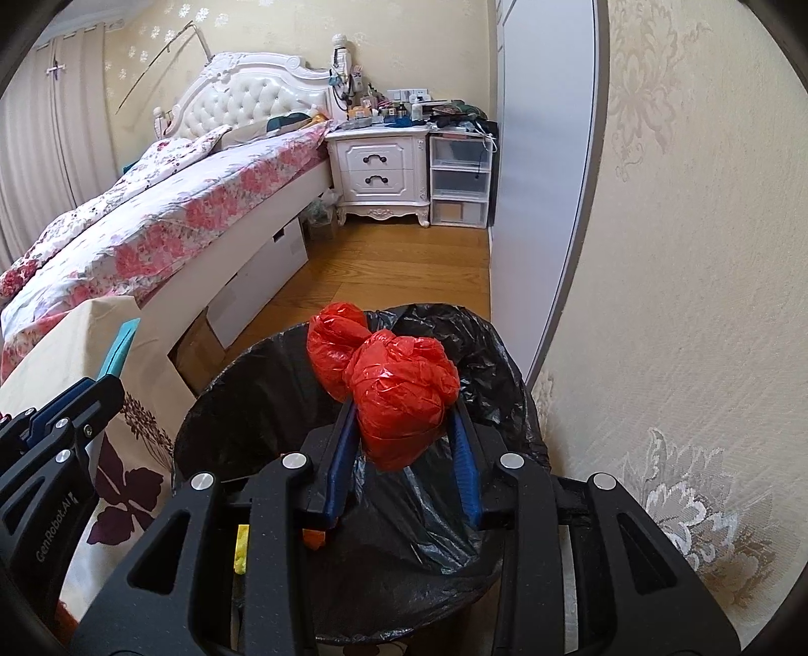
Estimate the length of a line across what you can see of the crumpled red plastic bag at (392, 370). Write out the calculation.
True size: about 3.5 cm
Edge pixels: (352, 395), (438, 342)
Apparent size = sqrt((438 - 352)^2 + (395 - 342)^2) = 101 px
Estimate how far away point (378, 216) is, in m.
1.632
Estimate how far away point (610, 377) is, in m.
0.168
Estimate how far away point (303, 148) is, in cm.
121.1
